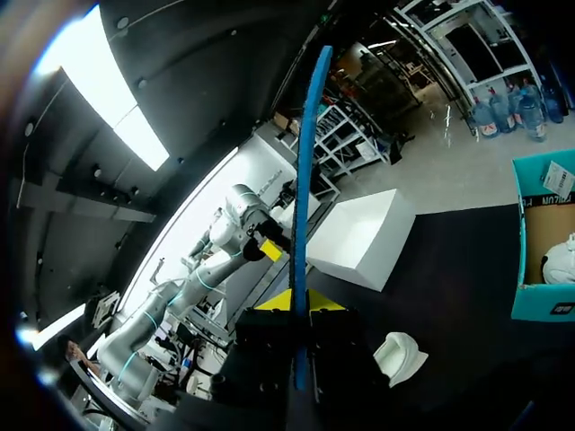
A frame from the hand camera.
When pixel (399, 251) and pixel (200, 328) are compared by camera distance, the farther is pixel (200, 328).
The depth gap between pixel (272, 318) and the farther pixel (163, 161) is 1.8 meters.
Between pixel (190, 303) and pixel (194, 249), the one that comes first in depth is pixel (190, 303).
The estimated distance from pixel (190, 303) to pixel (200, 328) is 1.6 meters.
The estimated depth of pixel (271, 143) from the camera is 4.9 meters.
